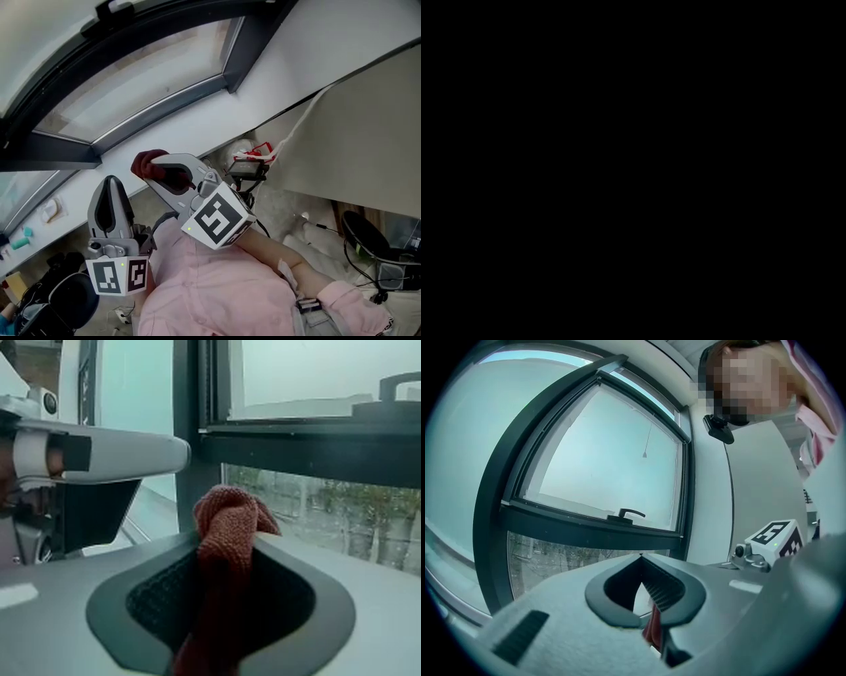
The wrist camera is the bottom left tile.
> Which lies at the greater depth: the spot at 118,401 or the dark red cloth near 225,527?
The spot at 118,401
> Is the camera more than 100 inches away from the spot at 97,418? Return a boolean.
False
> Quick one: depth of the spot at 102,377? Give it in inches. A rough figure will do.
Approx. 60 inches
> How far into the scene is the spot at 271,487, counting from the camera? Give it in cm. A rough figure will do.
Approx. 52 centimetres
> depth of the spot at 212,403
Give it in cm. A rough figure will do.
Approx. 48 centimetres
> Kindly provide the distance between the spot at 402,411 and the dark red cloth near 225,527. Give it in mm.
Approx. 334 millimetres
